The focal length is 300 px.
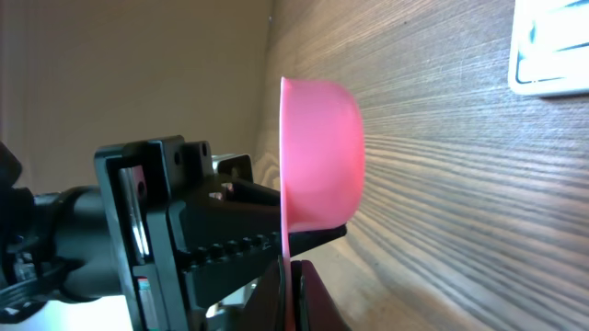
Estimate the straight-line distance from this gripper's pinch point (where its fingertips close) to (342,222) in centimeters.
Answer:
4.3

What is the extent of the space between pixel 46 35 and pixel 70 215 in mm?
750

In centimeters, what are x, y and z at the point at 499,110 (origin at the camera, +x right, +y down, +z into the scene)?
(14.3, -3.7, 20.3)

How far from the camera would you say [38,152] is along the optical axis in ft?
2.236

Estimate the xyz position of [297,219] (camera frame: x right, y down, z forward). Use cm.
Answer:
(0.2, 2.1, 11.8)

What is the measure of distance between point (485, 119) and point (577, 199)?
75 mm

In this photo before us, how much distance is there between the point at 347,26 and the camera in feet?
1.361

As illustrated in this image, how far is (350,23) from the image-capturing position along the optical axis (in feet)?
1.336

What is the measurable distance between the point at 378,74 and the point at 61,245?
1.047 feet

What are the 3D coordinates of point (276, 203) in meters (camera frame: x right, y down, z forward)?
(-0.008, 0.021, 0.160)

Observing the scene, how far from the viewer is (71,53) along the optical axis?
674 millimetres

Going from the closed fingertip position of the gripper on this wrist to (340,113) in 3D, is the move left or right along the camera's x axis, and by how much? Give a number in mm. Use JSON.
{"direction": "right", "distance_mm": 20}

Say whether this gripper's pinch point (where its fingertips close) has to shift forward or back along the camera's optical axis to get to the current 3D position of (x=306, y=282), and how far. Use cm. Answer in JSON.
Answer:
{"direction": "back", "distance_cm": 1.9}

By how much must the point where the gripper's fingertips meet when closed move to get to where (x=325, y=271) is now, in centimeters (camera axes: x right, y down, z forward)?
(4.7, 11.3, 31.7)

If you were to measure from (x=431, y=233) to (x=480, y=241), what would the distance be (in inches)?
1.73

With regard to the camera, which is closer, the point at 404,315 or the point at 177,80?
the point at 404,315

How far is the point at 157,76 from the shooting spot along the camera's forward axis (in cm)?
73.8

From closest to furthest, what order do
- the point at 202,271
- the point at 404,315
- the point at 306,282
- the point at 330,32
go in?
the point at 306,282
the point at 202,271
the point at 404,315
the point at 330,32

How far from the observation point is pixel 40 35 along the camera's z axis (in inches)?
25.73

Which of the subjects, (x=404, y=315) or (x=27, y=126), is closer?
(x=404, y=315)

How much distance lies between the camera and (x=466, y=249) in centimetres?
21.8

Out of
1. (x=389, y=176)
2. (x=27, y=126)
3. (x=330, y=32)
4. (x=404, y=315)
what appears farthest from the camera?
(x=27, y=126)

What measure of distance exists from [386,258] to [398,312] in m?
0.049

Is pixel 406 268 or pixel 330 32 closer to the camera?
pixel 406 268

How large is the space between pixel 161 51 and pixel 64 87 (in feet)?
0.760

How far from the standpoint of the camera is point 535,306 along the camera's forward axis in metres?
0.173

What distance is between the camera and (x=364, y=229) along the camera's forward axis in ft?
1.101
